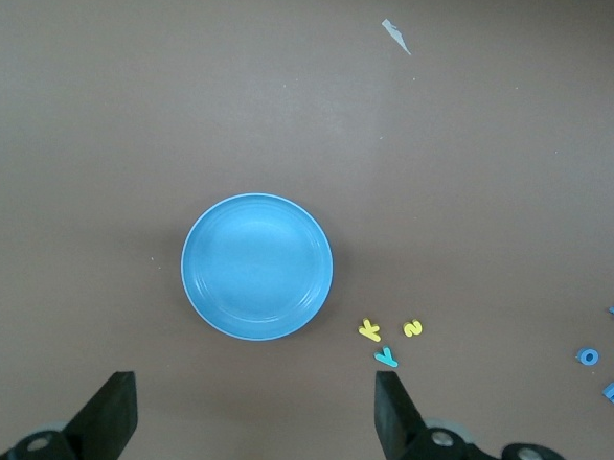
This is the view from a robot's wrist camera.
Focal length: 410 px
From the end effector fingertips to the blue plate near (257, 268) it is 38.7 centimeters.
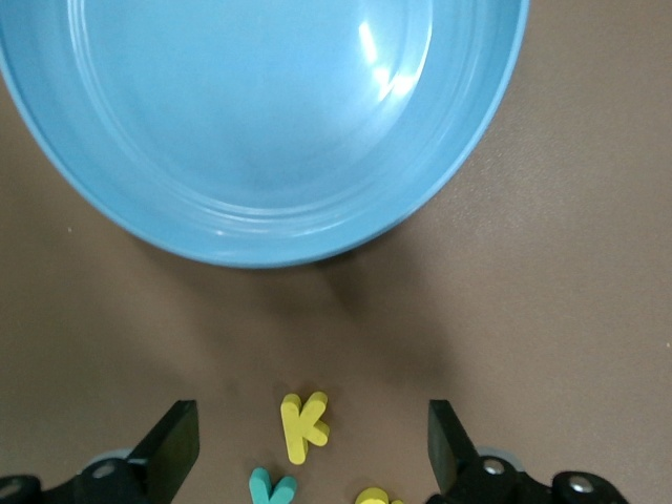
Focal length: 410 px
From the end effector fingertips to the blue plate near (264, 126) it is 12.0 centimeters.
